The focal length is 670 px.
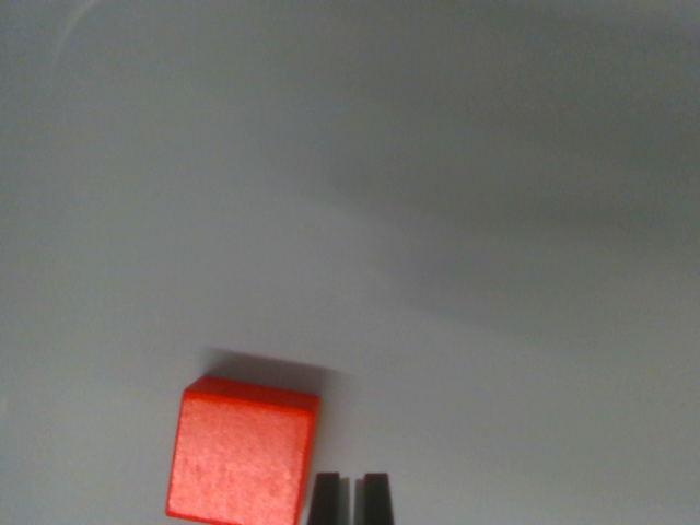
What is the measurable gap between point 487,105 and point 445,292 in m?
0.067

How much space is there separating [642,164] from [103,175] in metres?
0.189

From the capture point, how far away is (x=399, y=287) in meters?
0.238

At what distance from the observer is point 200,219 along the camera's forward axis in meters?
0.240

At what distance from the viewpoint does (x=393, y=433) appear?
0.242 metres

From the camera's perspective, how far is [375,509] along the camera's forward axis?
124mm

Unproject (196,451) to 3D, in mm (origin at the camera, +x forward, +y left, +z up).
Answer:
(225, 53, -61)

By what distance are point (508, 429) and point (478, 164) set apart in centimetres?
9.5

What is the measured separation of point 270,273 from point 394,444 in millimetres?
76

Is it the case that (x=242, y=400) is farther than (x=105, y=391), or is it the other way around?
(x=105, y=391)

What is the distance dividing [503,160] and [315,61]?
0.074 meters

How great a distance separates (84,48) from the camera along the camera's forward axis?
238mm

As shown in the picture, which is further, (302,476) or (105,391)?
(105,391)

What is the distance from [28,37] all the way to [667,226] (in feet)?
0.764

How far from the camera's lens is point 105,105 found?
239 mm

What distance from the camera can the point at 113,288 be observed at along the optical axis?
0.801 feet

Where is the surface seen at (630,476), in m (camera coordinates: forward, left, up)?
(0.238, -0.097, -0.073)

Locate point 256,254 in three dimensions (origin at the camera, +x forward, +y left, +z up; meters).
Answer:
(0.240, 0.035, 0.006)

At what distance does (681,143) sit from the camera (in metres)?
0.229

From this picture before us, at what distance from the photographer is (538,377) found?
23.8 centimetres
